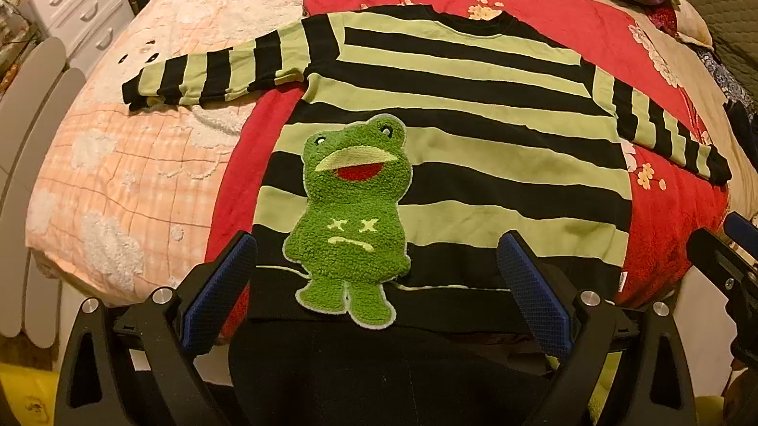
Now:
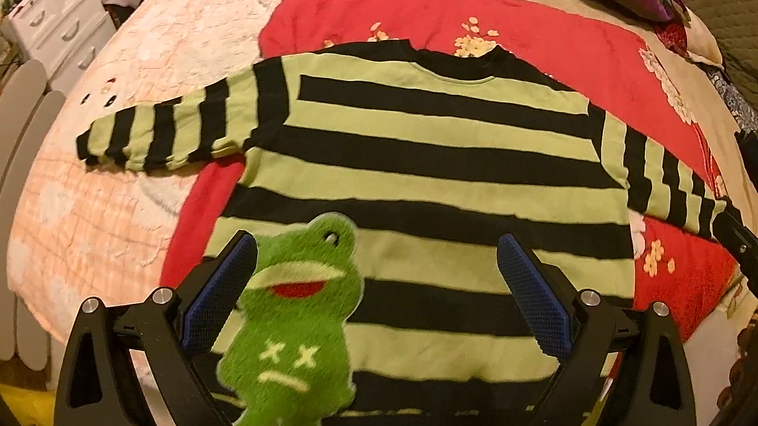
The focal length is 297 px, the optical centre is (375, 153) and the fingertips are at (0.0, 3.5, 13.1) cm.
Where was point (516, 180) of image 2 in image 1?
[524, 105]
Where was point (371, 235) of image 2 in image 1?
[416, 131]
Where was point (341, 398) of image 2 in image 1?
[399, 263]
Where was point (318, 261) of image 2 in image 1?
[376, 147]
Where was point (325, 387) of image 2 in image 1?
[386, 251]
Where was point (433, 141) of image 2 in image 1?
[456, 75]
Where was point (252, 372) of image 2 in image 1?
[321, 237]
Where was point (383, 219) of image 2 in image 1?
[423, 123]
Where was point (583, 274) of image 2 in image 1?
[584, 171]
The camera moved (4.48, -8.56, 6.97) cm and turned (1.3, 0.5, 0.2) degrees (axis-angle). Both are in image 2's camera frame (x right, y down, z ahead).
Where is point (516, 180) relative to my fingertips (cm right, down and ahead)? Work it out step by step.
In image 1: (524, 105)
Lens distortion: too large to triangulate
Depth by eye ≈ 28.6 cm
Right of the camera ≈ 14.9 cm
Down from the camera ≈ 2.8 cm
Offset = (right, down, depth) - fingertips = (14.9, 2.8, 28.6) - (0.0, 3.5, 13.1) = (14.9, -0.7, 15.5) cm
Is that point where the fingertips would close? no
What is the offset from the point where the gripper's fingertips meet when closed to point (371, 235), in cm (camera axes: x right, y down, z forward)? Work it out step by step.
In image 1: (416, 131)
Lens distortion: small
With the camera's turn undone = (416, 131) rotated by (-1.3, -0.5, -0.2) degrees = (413, 138)
Shift in y = 138 - 235 = -97 px
Pixels from centre = 138 - 153 = -15 px
Depth = (focal length × move down - pixels from centre × move ahead) / shift = (297 × (-8.56) - (-15) × 6.97) / (-97) = (-2542.32 - (-104.55)) / (-97) = -2437.77 / (-97) = 25.1 cm
Right of the camera ≈ -0.4 cm
Down from the camera ≈ 7.1 cm
Offset = (right, down, depth) - fingertips = (-0.4, 7.1, 25.1) - (0.0, 3.5, 13.1) = (-0.4, 3.6, 12.0) cm
Is that point where the fingertips would close? no
